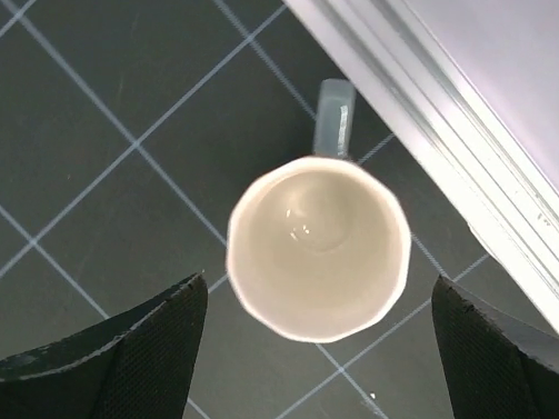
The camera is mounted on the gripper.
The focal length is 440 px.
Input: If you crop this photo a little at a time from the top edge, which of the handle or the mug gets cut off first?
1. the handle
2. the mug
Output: 1
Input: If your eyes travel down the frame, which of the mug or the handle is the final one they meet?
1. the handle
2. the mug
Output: 2
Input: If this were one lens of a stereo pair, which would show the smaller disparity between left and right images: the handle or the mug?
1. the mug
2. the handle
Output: 1
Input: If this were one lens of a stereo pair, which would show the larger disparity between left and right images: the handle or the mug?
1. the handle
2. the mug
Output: 1
